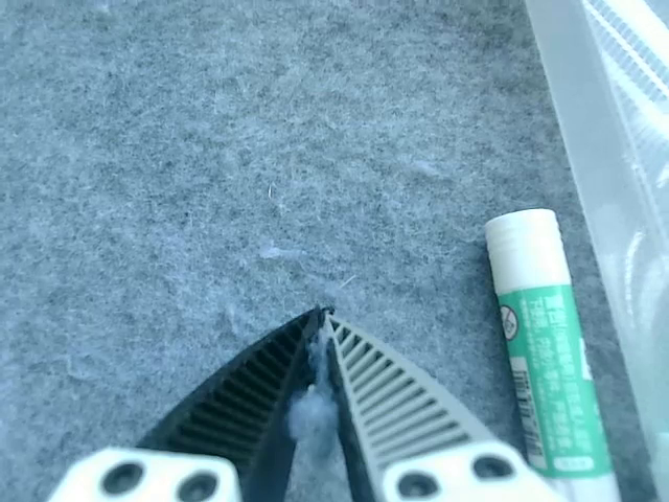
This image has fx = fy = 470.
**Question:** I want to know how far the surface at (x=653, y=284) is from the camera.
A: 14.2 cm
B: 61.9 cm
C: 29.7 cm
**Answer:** A: 14.2 cm

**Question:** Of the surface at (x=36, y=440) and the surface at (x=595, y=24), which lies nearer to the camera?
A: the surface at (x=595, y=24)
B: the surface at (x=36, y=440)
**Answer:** B: the surface at (x=36, y=440)

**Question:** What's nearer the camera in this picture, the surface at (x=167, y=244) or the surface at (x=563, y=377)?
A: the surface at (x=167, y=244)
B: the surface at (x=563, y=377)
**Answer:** B: the surface at (x=563, y=377)

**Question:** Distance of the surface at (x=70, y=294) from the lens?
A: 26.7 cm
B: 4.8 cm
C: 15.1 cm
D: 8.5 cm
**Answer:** C: 15.1 cm

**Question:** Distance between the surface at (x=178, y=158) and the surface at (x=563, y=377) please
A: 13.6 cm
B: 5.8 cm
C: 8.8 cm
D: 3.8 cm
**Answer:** A: 13.6 cm

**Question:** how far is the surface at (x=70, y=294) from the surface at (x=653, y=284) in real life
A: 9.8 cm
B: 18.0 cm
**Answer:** B: 18.0 cm

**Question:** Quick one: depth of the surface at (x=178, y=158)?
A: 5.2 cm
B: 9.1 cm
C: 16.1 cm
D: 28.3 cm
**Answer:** C: 16.1 cm

